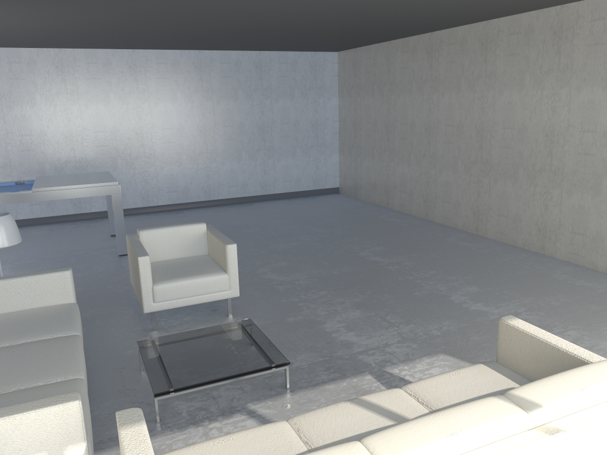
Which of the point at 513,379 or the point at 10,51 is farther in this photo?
the point at 10,51

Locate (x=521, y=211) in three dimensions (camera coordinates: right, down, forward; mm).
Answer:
(2423, -174, 5830)

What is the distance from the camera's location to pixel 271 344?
3.28 meters

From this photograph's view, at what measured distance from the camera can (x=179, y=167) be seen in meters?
8.47

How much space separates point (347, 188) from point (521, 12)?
451cm

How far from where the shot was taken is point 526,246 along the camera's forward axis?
19.1 feet

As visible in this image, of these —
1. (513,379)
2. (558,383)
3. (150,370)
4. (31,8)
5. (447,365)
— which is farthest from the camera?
(31,8)

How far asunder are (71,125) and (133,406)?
19.2 ft

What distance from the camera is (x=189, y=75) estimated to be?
824cm

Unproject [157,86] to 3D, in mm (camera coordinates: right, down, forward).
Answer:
(-2236, -2163, 8078)

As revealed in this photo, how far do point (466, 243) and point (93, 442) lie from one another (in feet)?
15.2

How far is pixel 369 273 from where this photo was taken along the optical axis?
517 cm

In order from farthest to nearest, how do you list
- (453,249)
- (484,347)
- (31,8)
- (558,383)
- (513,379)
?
(453,249), (31,8), (484,347), (513,379), (558,383)

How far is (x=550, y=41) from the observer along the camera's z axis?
17.2 ft

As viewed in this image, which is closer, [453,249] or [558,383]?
[558,383]

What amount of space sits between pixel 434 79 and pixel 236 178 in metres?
3.65

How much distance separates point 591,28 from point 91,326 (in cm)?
507

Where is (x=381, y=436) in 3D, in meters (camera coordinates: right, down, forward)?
(0.24, 0.64, 1.60)

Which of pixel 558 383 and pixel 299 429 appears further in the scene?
pixel 299 429

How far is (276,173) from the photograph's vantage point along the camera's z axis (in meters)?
9.17

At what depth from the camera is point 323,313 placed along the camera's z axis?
4230 mm

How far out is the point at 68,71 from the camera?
7539 millimetres

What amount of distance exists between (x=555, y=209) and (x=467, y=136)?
5.01 feet
